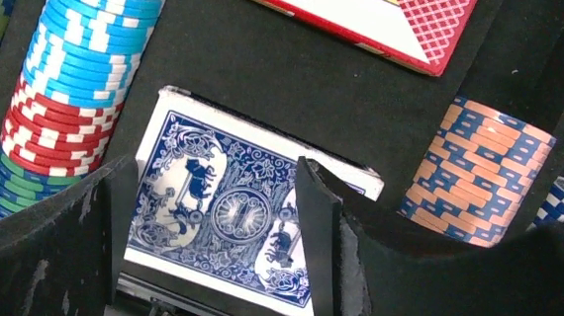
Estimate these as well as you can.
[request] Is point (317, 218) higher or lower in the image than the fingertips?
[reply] lower
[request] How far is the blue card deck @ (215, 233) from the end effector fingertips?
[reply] 3.1 cm
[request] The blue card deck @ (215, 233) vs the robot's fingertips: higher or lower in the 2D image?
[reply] lower
